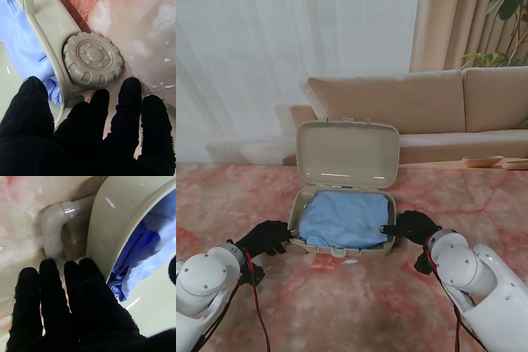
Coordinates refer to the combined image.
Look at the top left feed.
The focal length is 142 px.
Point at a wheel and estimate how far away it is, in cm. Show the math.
Pixel: (93, 58)
Endpoints: (63, 50), (121, 69)
Apparent size = sqrt((121 - 63)^2 + (69 - 50)^2) = 61 px
Actual size: about 5.5 cm
Distance from the camera = focal length * actual size / apparent size = 142 * 5.5 / 61 = 12.8 cm
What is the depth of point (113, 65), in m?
0.128
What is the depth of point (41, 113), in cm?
6.8
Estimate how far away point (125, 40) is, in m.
0.130
